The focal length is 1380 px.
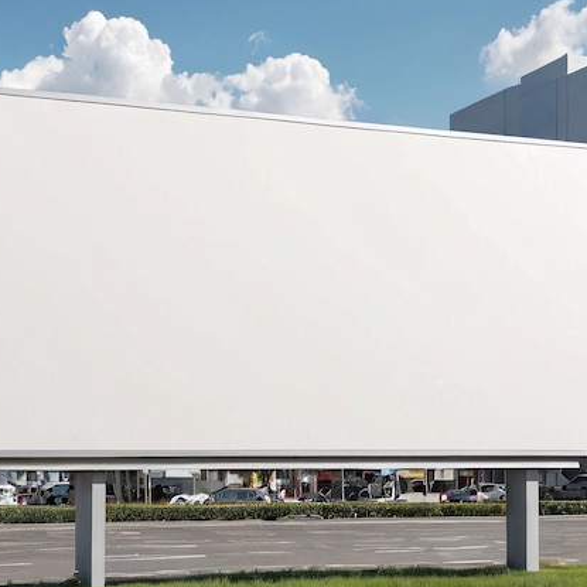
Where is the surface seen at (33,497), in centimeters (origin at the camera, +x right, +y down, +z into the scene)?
(-1359, 1064, 7188)

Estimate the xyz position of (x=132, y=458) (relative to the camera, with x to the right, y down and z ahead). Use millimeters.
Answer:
(-2112, 2168, 18048)

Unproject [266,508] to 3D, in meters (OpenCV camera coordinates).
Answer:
(-0.94, 7.54, 48.31)

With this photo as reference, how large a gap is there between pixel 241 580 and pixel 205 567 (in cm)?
602

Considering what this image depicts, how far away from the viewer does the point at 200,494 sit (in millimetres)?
72118

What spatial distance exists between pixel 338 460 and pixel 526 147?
5449mm

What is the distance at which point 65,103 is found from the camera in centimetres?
1770

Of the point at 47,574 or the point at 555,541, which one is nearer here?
the point at 47,574

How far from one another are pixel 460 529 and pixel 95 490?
23.1 m

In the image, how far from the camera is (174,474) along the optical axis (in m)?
71.8

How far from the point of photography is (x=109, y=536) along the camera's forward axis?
35871mm

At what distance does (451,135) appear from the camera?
2005 centimetres

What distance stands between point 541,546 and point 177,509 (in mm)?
17192

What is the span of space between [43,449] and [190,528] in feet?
79.6

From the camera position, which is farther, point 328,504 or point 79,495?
point 328,504

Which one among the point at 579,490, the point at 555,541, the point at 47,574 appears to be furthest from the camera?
the point at 579,490

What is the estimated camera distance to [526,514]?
2073 cm

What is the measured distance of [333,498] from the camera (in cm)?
7265

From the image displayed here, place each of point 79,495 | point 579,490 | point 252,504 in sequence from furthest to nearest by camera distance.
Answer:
1. point 579,490
2. point 252,504
3. point 79,495

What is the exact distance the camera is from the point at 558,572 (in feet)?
66.5

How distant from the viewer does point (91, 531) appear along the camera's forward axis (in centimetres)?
1790

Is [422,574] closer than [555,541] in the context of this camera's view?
Yes

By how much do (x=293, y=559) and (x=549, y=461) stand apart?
25.8 ft
